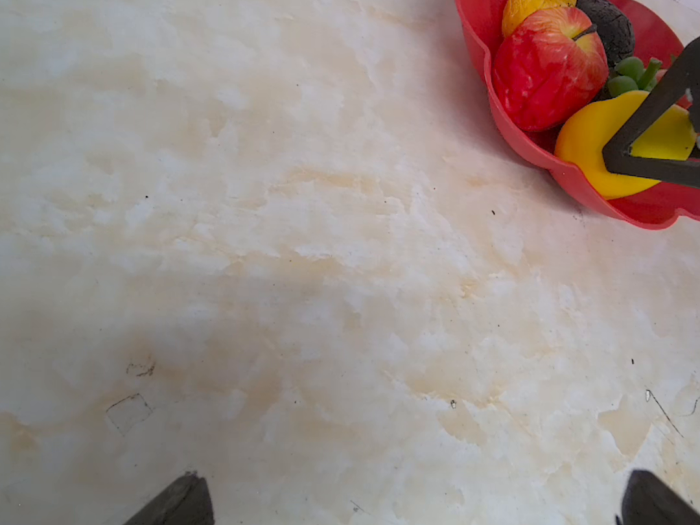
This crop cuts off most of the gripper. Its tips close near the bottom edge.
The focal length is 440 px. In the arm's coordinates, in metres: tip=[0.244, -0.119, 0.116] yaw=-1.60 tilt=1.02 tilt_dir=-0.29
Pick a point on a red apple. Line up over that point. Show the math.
Red apple: pixel (549, 74)
Going straight down, the gripper lands at: (312, 504)
Error right in the image ≈ 0.115 m
Error up in the image ≈ 0.226 m
Image right, in the arm's axes = (cos(yaw), sin(yaw)) = (cos(-1.60), sin(-1.60)) = (-0.029, -1.000)
Image up, in the arm's axes = (-sin(yaw), cos(yaw)) = (1.000, -0.029)
Move = error right · image right + error up · image up = 0.115 · (-0.029, -1.000) + 0.226 · (1.000, -0.029) = (0.223, -0.122) m
Goal = tip + move = (0.244, -0.119) + (0.223, -0.122) = (0.467, -0.241) m
Distance to move = √(0.223² + (-0.122)²) = 0.254 m
Lined up already (within 0.02 m)? 0.254 ≥ 0.02, so no
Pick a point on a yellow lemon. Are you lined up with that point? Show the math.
Yellow lemon: pixel (592, 126)
Going straight down, the gripper lands at: (312, 504)
Error right in the image ≈ 0.141 m
Error up in the image ≈ 0.193 m
Image right, in the arm's axes = (cos(yaw), sin(yaw)) = (cos(-1.60), sin(-1.60)) = (-0.029, -1.000)
Image up, in the arm's axes = (-sin(yaw), cos(yaw)) = (1.000, -0.029)
Move = error right · image right + error up · image up = 0.141 · (-0.029, -1.000) + 0.193 · (1.000, -0.029) = (0.189, -0.147) m
Goal = tip + move = (0.244, -0.119) + (0.189, -0.147) = (0.433, -0.266) m
Distance to move = √(0.189² + (-0.147)²) = 0.239 m
Lined up (within 0.02 m)? 0.239 ≥ 0.02, so no
